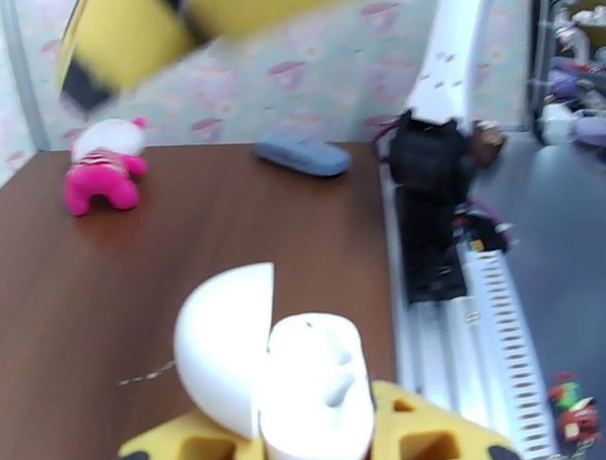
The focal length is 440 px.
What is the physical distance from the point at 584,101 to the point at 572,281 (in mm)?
562

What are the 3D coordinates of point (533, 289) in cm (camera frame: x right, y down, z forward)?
(24.2, 6.7, 40.9)

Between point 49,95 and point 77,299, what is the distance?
58.1cm

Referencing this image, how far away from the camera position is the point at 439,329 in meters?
0.388

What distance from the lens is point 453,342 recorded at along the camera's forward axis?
37.5 cm

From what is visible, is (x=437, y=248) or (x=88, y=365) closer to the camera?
(x=88, y=365)

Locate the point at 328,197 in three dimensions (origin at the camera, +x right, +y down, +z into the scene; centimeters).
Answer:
(3.4, -4.3, 57.4)

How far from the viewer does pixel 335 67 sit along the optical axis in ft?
2.291

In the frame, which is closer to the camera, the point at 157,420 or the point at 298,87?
the point at 157,420

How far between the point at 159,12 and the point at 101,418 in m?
0.337

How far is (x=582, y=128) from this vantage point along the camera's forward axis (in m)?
0.626

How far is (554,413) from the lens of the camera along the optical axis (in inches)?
11.51

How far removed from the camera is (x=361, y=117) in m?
0.742

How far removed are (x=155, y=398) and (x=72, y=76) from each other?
310 millimetres

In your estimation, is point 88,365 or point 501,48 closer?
point 88,365

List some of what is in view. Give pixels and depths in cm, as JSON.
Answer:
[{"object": "case", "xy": [318, 405], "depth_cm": 6.8}]

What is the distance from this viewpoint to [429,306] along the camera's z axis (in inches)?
16.20

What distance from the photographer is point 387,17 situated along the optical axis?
2.090ft
